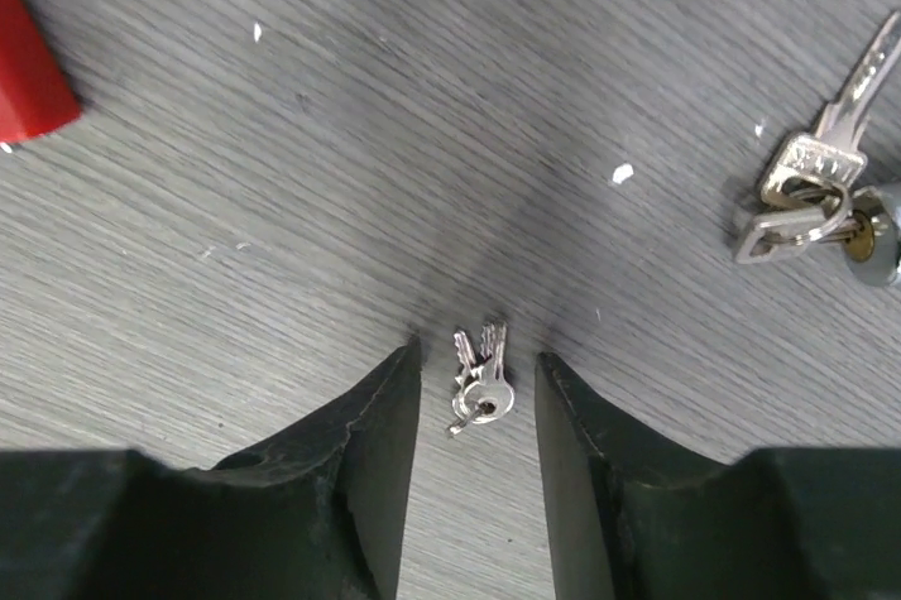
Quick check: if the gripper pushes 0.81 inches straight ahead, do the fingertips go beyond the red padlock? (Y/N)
Y
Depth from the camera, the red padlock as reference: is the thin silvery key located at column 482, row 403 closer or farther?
farther
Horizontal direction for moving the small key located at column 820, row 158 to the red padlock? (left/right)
left
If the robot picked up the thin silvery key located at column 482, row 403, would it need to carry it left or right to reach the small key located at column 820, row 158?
right
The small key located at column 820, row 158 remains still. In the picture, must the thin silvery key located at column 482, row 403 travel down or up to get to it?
up
